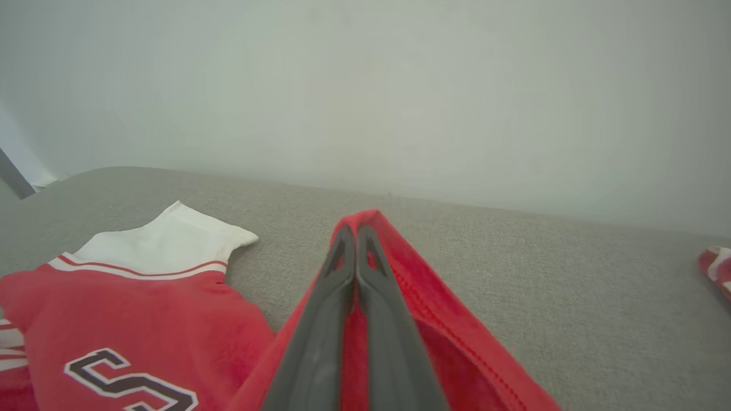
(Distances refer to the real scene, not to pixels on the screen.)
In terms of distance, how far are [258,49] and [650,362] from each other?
1.845 ft

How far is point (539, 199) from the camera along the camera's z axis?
0.438 m

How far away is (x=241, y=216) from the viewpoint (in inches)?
12.61

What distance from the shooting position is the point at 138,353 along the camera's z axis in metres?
0.165

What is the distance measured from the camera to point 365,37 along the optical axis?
380 millimetres

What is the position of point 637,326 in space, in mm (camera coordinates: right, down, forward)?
(181, 67, 177)

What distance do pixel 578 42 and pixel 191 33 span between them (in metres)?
0.563

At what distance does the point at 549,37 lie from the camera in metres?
0.326

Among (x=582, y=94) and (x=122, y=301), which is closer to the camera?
(x=122, y=301)

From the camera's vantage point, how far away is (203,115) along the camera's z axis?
526 millimetres

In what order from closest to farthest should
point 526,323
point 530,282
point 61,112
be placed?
point 526,323, point 530,282, point 61,112

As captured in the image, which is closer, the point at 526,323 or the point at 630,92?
the point at 526,323

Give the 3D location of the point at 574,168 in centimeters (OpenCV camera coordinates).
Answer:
(30.5, -8.5, 39.9)

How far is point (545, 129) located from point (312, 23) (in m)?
0.359

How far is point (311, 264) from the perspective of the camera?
0.245 m

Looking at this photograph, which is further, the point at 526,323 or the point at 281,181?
the point at 281,181

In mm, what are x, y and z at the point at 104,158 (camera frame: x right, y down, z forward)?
(-664, -172, 682)

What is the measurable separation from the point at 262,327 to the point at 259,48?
1.421 ft

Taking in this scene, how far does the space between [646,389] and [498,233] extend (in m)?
0.151

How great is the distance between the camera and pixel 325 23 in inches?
15.08

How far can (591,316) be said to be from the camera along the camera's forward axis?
0.609ft

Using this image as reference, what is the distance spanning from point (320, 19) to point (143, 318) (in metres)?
0.414

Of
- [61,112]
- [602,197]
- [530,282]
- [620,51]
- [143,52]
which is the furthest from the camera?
[61,112]
